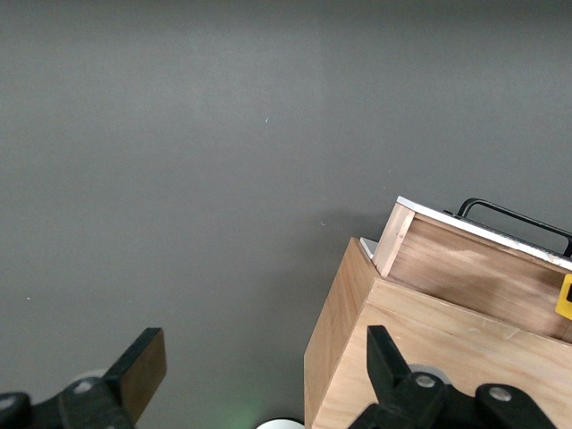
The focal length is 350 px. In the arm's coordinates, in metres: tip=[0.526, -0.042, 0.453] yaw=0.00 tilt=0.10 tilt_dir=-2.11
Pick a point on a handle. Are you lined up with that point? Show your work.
Handle: pixel (466, 210)
Going straight down, the gripper lands at: (296, 208)
Offset right in the image: about 0.230 m
Offset up in the image: about 0.014 m
Image right, in the arm's axes = (cos(yaw), sin(yaw)) = (cos(0.00), sin(0.00)) = (1.000, 0.000)
Image up, in the arm's axes = (-sin(yaw), cos(yaw)) = (0.000, 1.000)
Move = offset right * image right + offset up * image up = 0.230 * (1.000, 0.000) + 0.014 * (0.000, 1.000) = (0.230, 0.014) m
Target = tip + move = (0.526, -0.042) + (0.230, 0.014) = (0.756, -0.028) m
Length of the move = sqrt(0.230^2 + 0.014^2) = 0.230 m
Lined up (within 0.02 m)? 0.230 >= 0.02, so no
